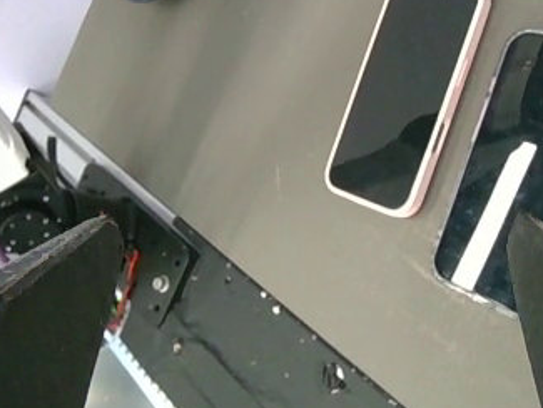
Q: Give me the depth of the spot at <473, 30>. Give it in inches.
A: 14.7 inches
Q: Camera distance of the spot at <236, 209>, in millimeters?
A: 509 millimeters
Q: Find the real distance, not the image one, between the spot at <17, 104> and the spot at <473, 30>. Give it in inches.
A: 24.3 inches
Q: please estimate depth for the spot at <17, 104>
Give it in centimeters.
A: 81.6 centimeters
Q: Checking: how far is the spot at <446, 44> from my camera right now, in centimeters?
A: 38.4 centimeters
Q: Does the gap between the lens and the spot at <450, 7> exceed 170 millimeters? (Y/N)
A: Y
